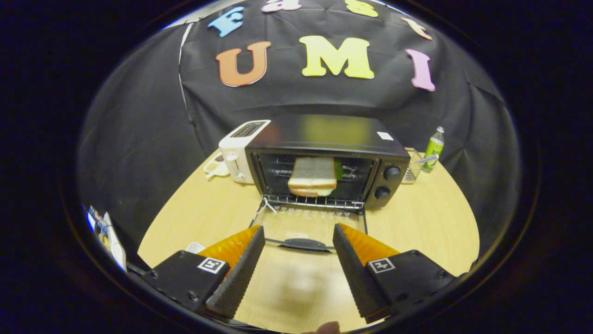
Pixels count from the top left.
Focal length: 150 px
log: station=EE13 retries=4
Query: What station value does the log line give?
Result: The log line gives the station as EE13.
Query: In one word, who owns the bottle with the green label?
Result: Unknown
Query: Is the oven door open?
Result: Yes, it is open.
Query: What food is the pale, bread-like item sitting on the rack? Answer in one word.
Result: Sandwich
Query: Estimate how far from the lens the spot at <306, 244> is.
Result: 27.5cm.
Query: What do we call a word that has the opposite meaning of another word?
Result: A word with the opposite meaning is called an antonym.
